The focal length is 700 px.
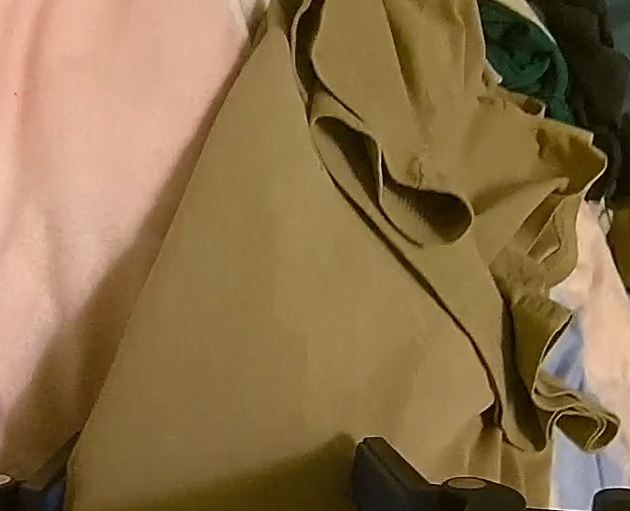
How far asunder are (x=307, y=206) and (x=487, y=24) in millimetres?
946

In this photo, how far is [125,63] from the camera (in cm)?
19.1

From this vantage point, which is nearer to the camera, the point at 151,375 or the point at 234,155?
the point at 151,375

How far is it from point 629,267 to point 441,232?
1.499m

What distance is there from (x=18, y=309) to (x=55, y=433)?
0.093ft

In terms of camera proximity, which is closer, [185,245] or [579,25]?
[185,245]

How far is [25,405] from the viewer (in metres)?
0.138

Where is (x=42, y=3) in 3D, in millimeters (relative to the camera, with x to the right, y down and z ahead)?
(-74, -72, 177)

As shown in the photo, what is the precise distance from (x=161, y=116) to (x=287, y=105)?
3.9cm

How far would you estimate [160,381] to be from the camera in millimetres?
143

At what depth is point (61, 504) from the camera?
0.383 feet

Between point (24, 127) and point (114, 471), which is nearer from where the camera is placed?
point (114, 471)

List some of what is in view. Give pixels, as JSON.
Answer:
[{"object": "tan garment", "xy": [293, 287]}]

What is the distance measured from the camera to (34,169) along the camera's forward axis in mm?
157

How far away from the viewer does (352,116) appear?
0.224 meters

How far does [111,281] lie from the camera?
0.164 m

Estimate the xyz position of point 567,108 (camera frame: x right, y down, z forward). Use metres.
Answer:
(0.443, -0.256, 1.150)

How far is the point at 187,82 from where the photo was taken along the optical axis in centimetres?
20.4
